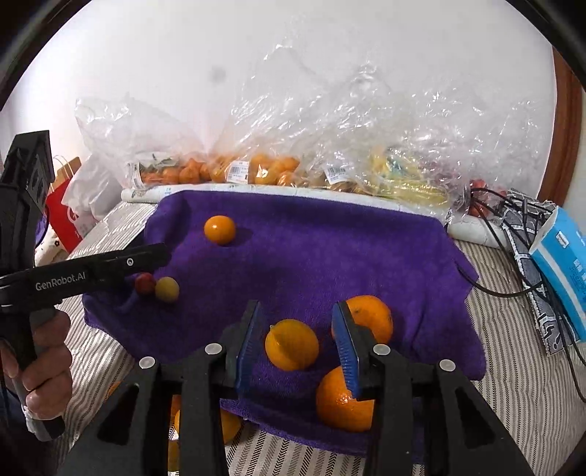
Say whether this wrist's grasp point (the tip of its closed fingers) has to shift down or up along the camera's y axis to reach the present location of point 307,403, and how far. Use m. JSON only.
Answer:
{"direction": "down", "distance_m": 0.063}

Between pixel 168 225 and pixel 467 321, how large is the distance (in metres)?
0.32

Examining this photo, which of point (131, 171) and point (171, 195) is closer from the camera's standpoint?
point (171, 195)

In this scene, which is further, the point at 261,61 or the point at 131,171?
the point at 131,171

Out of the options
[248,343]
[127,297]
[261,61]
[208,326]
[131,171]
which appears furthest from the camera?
[131,171]

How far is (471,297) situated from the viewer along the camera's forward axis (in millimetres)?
171

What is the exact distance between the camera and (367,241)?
0.23 m

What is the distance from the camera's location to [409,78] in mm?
256

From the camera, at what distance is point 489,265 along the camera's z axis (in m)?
0.20

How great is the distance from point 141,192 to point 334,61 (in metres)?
0.42

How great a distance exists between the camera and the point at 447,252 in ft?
0.56

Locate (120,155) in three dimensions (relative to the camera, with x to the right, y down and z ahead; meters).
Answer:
(-0.320, -0.171, 0.287)

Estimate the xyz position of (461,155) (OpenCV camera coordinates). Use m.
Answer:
(0.198, -0.113, 0.202)

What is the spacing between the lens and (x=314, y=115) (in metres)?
0.30

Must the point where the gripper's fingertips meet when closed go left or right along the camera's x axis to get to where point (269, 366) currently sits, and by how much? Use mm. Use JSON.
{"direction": "left", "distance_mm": 21}

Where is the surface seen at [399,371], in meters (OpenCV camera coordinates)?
(0.035, 0.042, 0.063)

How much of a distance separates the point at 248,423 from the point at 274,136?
14.36 inches

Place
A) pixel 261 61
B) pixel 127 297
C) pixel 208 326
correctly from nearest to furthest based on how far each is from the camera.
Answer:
pixel 208 326 < pixel 127 297 < pixel 261 61

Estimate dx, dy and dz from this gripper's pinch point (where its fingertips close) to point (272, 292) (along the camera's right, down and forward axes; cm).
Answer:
(-2.3, 0.1, 6.4)

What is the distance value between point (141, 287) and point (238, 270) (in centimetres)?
10.3

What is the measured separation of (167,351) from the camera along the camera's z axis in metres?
0.15

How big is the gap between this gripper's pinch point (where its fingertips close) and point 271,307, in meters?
0.06

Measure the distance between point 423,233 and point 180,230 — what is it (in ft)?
0.93

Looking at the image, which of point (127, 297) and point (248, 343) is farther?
point (127, 297)

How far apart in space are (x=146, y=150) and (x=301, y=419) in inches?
17.79

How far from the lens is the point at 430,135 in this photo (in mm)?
230

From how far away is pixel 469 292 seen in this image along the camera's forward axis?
0.17 m
